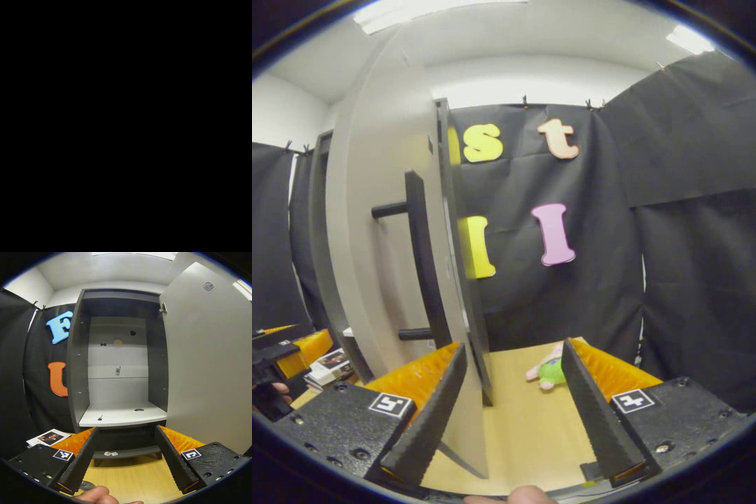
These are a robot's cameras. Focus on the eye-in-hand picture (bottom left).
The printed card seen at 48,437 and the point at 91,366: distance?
0.542 m
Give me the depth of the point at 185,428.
0.272 m
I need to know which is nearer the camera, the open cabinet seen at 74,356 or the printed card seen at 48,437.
the open cabinet
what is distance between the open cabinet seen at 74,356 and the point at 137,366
0.366 m
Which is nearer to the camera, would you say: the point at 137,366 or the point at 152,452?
the point at 152,452
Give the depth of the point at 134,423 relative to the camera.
0.357 m
